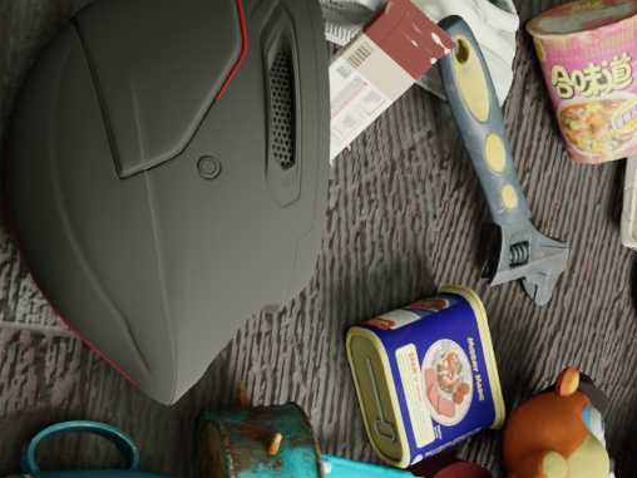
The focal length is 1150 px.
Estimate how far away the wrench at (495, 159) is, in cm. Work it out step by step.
Edge pixels: (464, 20), (535, 304)
True span across the line of sight ~ 21.5 cm
Apparent span = sqrt((535 - 464)**2 + (304 - 20)**2) = 293 px
Distance = focal length * true span / apparent span = 1150 * 21.5 / 293 = 84.4 cm
